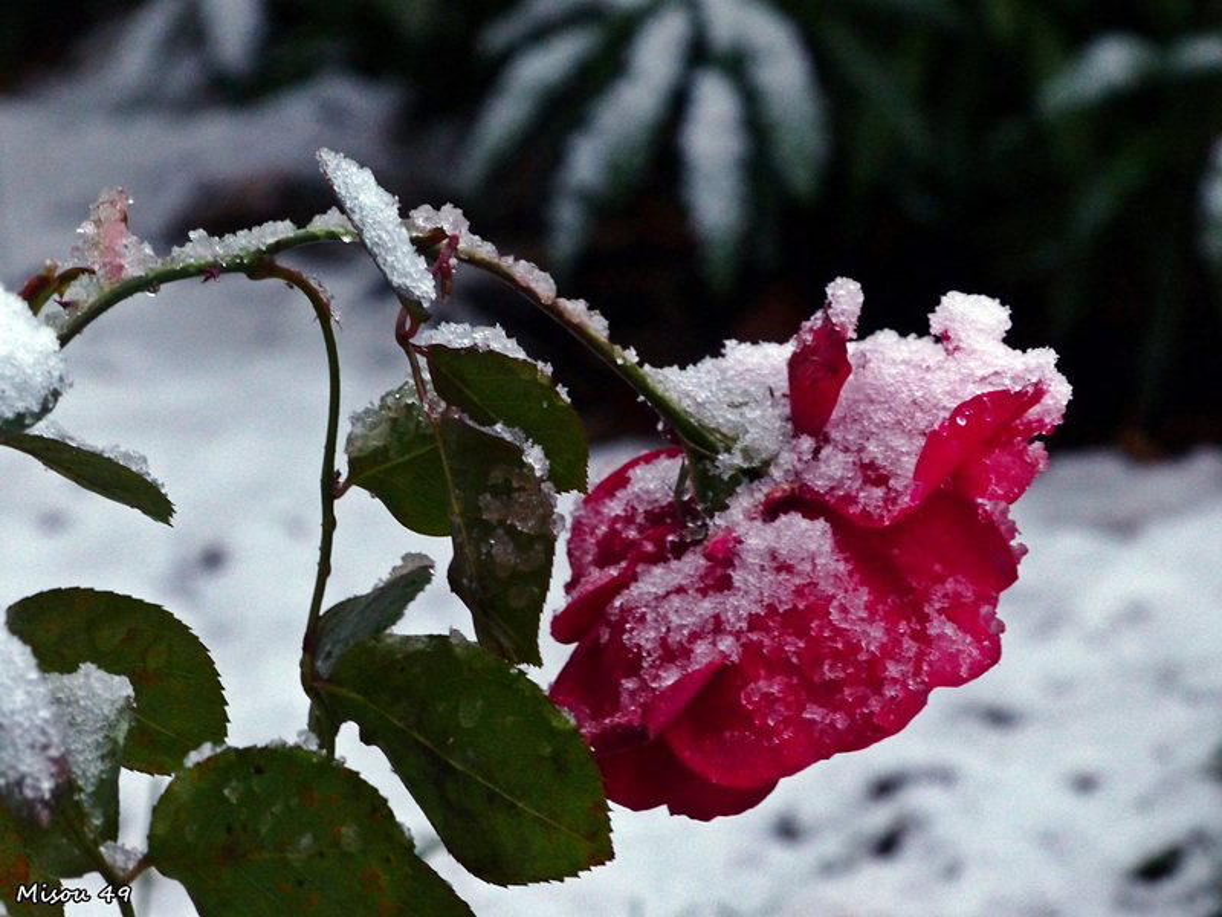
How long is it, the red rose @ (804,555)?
8.0 cm.
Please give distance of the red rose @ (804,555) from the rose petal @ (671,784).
3.6 cm.
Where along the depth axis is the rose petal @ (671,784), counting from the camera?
28.7 cm.
